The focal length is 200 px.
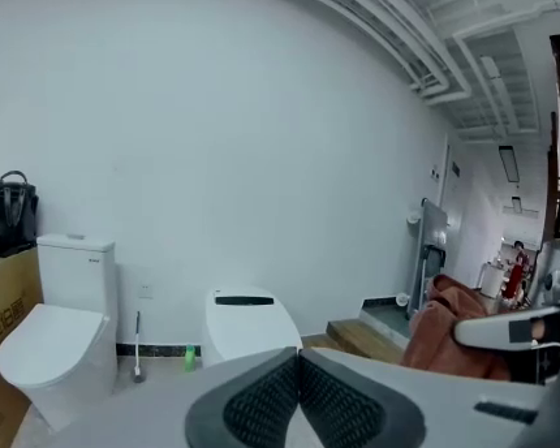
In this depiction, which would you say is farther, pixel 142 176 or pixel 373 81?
pixel 373 81

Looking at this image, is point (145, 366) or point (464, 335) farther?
point (145, 366)

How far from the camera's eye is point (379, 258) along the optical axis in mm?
1568

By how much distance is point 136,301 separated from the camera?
0.892m

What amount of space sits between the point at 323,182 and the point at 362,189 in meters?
0.363

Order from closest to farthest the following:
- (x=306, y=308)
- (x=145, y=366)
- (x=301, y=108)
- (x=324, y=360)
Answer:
1. (x=324, y=360)
2. (x=145, y=366)
3. (x=301, y=108)
4. (x=306, y=308)

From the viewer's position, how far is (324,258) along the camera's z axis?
133.4 cm

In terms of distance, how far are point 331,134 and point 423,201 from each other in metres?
1.024

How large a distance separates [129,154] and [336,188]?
1.226 meters

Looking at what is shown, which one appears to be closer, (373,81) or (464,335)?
(464,335)

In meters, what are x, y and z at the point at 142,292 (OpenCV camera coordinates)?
(-0.746, 0.340, 0.907)

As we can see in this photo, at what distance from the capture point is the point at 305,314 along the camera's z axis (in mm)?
1314

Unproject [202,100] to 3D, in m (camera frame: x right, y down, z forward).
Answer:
(-0.413, -0.661, 0.962)

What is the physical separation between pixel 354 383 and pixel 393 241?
1.870 m

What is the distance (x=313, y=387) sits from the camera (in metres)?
0.076

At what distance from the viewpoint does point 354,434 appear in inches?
1.83

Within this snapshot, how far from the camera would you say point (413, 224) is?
1726mm

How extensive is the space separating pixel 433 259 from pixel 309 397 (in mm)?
2052

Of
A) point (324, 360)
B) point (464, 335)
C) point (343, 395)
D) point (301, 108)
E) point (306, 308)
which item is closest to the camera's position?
point (343, 395)

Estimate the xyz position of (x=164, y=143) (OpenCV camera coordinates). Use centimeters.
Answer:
(-57.6, -41.4, 91.3)

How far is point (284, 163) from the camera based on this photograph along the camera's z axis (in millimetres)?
1168

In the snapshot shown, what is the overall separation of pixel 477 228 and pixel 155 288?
4.513 metres

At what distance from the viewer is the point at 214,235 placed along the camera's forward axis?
1.044m
